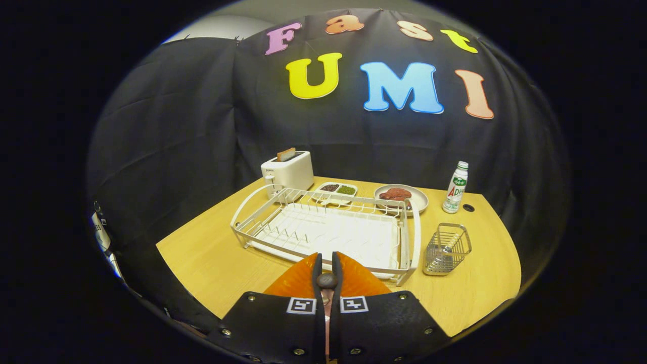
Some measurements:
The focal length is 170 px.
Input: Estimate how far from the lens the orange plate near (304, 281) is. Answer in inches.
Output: roughly 3.6 inches
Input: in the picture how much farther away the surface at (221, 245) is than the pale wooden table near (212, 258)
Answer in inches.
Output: roughly 2.2 inches
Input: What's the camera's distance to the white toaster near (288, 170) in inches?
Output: roughly 21.7 inches
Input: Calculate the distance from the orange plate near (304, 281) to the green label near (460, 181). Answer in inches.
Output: roughly 21.6 inches
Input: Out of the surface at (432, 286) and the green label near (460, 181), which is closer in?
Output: the surface at (432, 286)
